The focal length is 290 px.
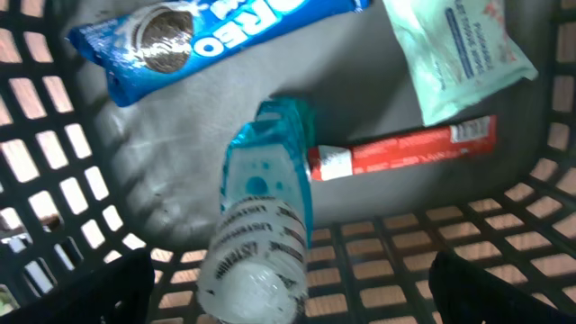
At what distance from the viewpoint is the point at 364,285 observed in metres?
0.19

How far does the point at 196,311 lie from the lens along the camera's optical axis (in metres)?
0.20

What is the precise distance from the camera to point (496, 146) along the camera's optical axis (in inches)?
9.54

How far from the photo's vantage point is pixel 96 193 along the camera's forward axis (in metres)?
0.23

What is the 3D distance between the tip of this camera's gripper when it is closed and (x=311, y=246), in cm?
14.6

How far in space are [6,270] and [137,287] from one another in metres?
0.13

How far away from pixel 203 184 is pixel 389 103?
170 mm

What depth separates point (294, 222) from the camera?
0.319ft

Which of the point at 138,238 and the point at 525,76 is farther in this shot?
the point at 138,238

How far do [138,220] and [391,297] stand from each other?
0.21m

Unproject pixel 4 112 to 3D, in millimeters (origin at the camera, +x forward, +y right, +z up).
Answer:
(172, -170, 29)

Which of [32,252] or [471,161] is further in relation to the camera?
[471,161]

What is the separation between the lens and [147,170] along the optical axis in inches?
9.96

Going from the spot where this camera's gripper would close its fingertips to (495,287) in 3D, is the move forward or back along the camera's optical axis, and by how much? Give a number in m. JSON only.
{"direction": "back", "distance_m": 0.027}

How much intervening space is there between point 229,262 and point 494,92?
245 millimetres

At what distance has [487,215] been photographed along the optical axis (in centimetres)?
22.7

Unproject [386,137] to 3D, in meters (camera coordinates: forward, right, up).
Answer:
(0.241, 0.079, 0.021)

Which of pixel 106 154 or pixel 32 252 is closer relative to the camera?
pixel 32 252

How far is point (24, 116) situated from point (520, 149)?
36.4 centimetres

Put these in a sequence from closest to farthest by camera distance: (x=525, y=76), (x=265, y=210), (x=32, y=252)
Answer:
(x=265, y=210)
(x=32, y=252)
(x=525, y=76)

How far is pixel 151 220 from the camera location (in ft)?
0.87

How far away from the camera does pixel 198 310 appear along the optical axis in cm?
19.9

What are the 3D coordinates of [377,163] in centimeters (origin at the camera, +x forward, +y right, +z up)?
(24.1, 7.2, -0.1)

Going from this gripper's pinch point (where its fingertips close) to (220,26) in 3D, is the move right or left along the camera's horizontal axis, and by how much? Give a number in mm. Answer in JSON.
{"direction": "left", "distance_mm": 46}

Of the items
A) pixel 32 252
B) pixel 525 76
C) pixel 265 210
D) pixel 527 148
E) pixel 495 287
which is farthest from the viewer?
pixel 527 148

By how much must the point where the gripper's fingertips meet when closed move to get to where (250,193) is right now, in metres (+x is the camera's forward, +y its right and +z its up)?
(0.008, -0.013, 0.022)
